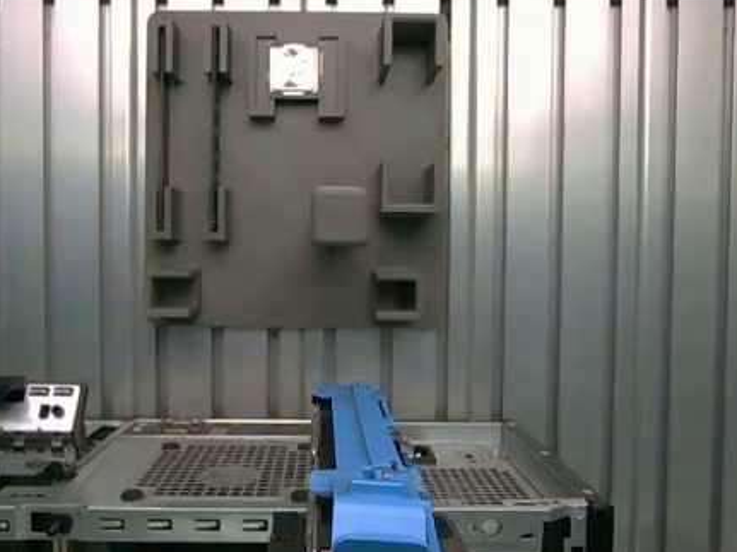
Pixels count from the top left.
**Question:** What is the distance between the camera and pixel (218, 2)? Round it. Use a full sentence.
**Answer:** Pixel (218, 2) is at a depth of 47 cm.

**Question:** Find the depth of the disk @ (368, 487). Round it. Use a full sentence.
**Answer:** Seen from the camera, the disk @ (368, 487) lies at a depth of 14 cm.

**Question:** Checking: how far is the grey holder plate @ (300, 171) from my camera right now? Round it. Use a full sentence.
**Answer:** The scene depth at the grey holder plate @ (300, 171) is 47 cm.

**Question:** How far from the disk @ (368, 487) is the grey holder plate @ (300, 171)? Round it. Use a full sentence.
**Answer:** A string stretched from the grey holder plate @ (300, 171) to the disk @ (368, 487) would measure 35 cm.

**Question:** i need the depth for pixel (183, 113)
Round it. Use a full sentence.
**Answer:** Pixel (183, 113) has a depth from the camera of 46 cm.

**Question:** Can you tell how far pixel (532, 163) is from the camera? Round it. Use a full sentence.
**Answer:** Pixel (532, 163) lies at roughly 49 cm from the camera.

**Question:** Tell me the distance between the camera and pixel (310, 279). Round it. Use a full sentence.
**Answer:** The range from the camera to pixel (310, 279) is 47 cm.

